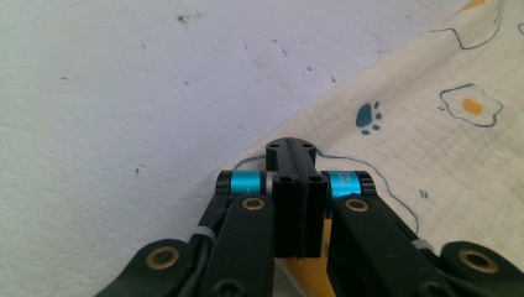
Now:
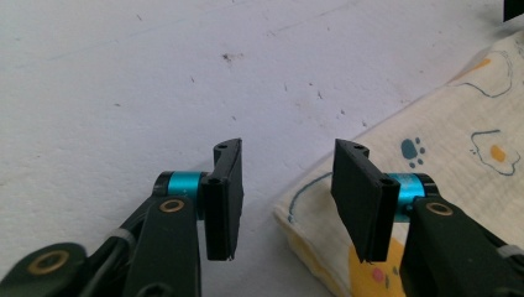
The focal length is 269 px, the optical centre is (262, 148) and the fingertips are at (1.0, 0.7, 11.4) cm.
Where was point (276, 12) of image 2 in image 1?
out of view
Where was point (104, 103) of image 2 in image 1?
[49, 77]
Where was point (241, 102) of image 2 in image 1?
[195, 65]
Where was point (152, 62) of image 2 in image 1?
[101, 30]
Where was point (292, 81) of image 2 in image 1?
[253, 38]
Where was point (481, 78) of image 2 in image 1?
[466, 25]
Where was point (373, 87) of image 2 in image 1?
[348, 38]
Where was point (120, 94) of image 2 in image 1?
[66, 67]
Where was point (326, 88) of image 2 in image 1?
[292, 44]
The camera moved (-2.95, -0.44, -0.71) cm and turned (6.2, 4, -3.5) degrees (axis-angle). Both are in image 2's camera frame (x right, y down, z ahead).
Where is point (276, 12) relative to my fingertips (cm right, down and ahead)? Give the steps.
Match in image 1: out of view, so can't triangulate
Depth by eye ≈ 19.1 cm
Right of the camera = (x - centre x) × depth / focal length = (276 - 262) × 19.1 / 269 = 1.0 cm
Down from the camera = (y - centre y) × depth / focal length = (12 - 148) × 19.1 / 269 = -9.7 cm
Offset = (right, down, depth) - fingertips = (1.0, -9.7, 19.1) - (1.0, 0.7, 11.4) = (0.0, -10.4, 7.7) cm
Between the fingers? no
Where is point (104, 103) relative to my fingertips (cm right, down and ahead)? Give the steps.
Match in image 1: (49, 77)
Lens distortion: small
Corrected for the turn = (49, 77) rotated by (-6.2, -4, 3.5) degrees = (27, 90)
Parallax in x = 27 - 104 = -77 px
Pixels from centre = 27 - 262 = -235 px
Depth = (focal length × move right - pixels from centre × move ahead) / parallax = (269 × (-2.95) - (-235) × (-0.71)) / (-77) = (-793.55 - 166.85) / (-77) = -960.4 / (-77) = 12.5 cm
Right of the camera = (x - centre x) × depth / focal length = (104 - 262) × 12.5 / 269 = -7.3 cm
Down from the camera = (y - centre y) × depth / focal length = (103 - 148) × 12.5 / 269 = -2.1 cm
Offset = (right, down, depth) - fingertips = (-7.3, -2.1, 12.5) - (1.0, 0.7, 11.4) = (-8.3, -2.8, 1.1) cm
Between the fingers? no
